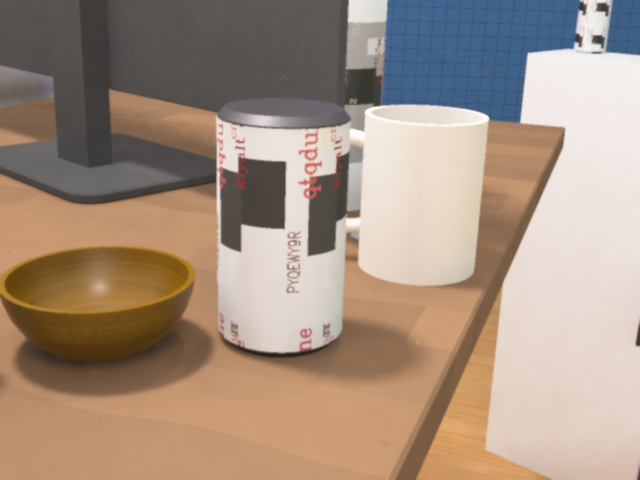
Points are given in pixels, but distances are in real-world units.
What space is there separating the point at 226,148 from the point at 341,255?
8.0 centimetres

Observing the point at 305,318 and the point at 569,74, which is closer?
the point at 305,318

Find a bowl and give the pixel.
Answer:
[96,290]

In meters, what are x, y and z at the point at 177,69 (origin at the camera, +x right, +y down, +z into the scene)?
(-0.115, -0.138, 0.666)

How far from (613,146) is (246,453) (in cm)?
142.8

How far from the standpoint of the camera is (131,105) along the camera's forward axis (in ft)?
3.766

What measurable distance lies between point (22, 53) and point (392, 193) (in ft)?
1.689

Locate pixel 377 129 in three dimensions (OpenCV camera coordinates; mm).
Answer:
(35, -68, 505)

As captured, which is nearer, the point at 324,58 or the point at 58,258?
the point at 58,258

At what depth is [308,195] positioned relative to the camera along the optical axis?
387 millimetres

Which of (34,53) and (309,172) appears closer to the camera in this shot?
(309,172)

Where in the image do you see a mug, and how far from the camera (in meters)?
(420,193), 0.500 meters

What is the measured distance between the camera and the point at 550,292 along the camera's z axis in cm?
175.9

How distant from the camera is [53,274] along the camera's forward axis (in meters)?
0.441

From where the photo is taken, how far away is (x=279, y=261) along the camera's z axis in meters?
0.395

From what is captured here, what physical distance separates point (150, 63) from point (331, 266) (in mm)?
357

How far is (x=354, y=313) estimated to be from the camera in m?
0.472

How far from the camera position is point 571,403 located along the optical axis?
1782 mm

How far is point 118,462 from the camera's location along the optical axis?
0.323 m
